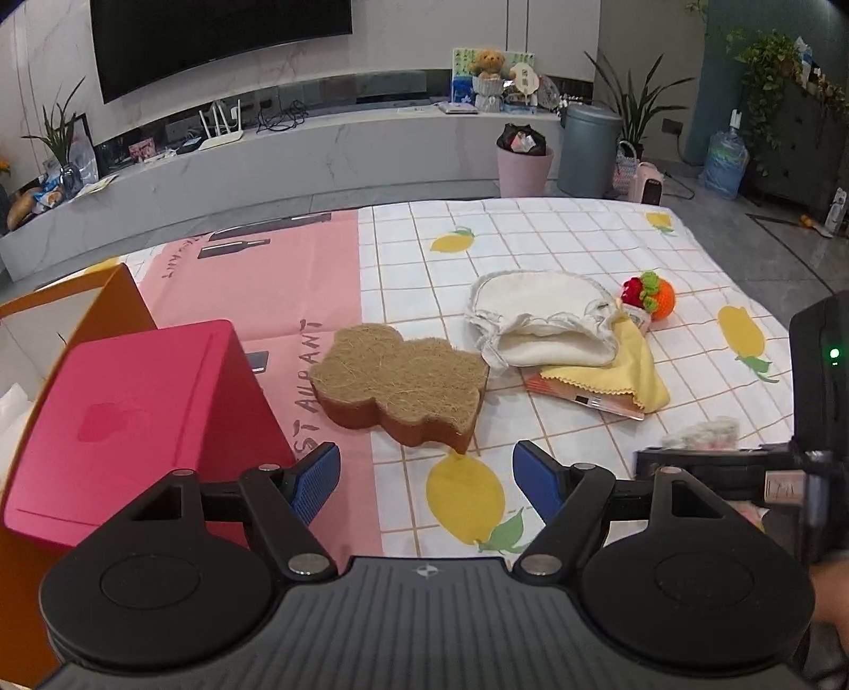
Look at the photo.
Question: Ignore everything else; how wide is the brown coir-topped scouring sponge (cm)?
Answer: 7

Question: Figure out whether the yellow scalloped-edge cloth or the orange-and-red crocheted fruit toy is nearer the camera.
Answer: yellow scalloped-edge cloth

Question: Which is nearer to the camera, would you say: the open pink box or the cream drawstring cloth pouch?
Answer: open pink box

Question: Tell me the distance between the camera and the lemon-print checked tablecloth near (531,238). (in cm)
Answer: 45

